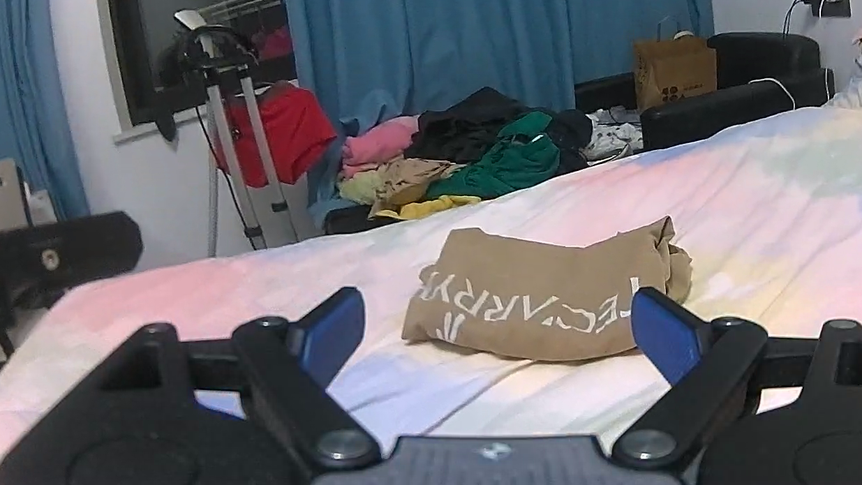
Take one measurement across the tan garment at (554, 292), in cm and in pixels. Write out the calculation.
Real size: about 28.5 cm
Opposite edges: (411, 300), (689, 285)
Size in pixels = sqrt((689 - 411)^2 + (300 - 285)^2) = 278 px
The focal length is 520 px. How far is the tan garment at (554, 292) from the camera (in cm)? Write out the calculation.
Depth = focal length * real size / size in pixels = 520 * 28.5 / 278 = 53.3 cm
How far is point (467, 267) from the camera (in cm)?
54.5
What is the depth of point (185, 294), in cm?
66.7
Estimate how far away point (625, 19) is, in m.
1.89
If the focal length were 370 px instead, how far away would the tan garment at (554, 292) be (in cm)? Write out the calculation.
Depth = focal length * real size / size in pixels = 370 * 28.5 / 278 = 37.9 cm
